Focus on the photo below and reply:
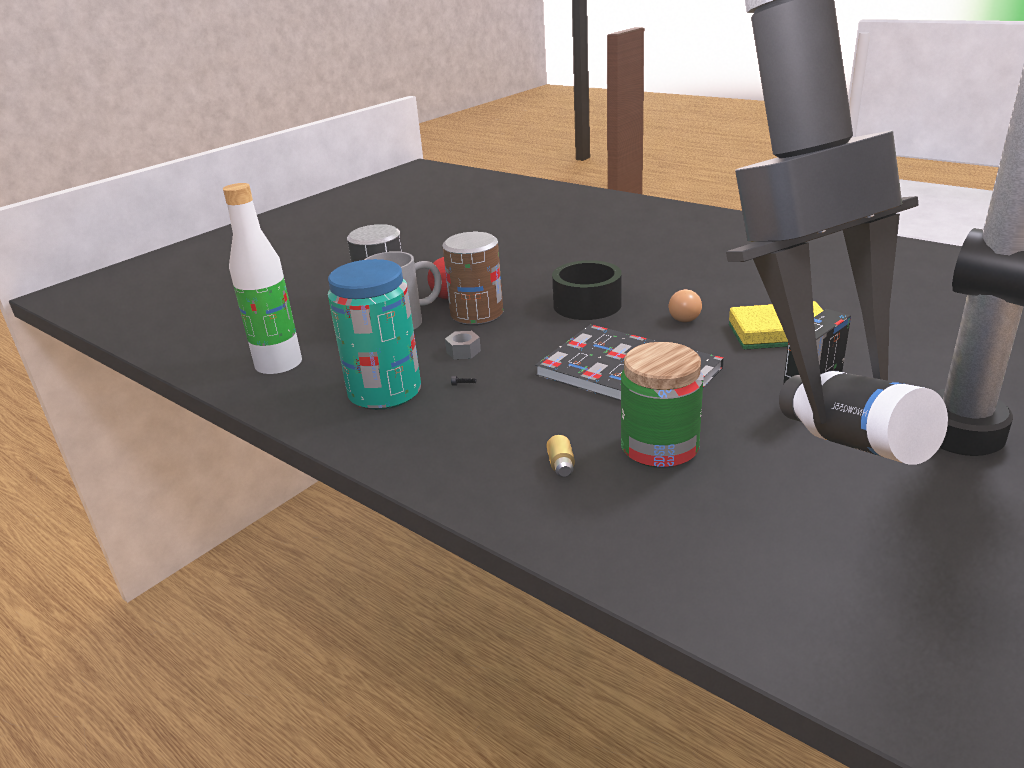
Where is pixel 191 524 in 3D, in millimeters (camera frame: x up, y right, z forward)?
(-293, -668, 1688)

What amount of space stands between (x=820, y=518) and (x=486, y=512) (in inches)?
11.82

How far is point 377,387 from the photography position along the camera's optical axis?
0.908 meters

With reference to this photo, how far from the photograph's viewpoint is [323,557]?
1.699m

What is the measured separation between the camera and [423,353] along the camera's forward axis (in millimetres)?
1044

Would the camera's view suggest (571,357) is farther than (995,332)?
Yes

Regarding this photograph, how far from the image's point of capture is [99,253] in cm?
138.9

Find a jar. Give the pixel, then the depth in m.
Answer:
(374, 333), 0.875 m

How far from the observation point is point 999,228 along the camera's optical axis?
0.693 m

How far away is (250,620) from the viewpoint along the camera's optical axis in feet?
5.108

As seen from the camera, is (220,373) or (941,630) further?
(220,373)

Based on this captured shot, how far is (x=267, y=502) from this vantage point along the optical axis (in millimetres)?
1831

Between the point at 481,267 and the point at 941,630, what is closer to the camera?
the point at 941,630

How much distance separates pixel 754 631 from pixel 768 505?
0.155 m

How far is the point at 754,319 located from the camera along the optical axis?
1.009m

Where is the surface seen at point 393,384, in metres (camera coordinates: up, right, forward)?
(-0.001, -0.133, 0.912)

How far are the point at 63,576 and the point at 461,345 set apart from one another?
120.5cm

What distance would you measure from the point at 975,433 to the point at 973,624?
0.228 meters
